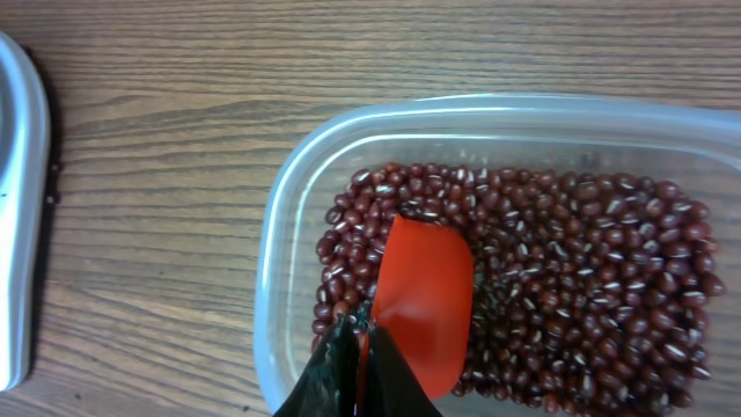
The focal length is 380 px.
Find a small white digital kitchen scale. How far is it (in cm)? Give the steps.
Pixel: (24, 108)
Edges: (24, 53), (24, 375)
Apparent span = 375 - 53 = 322 px
Real span: about 19.3 cm
Depth = focal length * real span / apparent span = 380 * 19.3 / 322 = 22.8 cm
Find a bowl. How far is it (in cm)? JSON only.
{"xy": [580, 133], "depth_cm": 11.2}
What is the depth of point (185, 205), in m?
0.212
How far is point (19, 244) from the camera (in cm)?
21.3
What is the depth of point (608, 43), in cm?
17.0
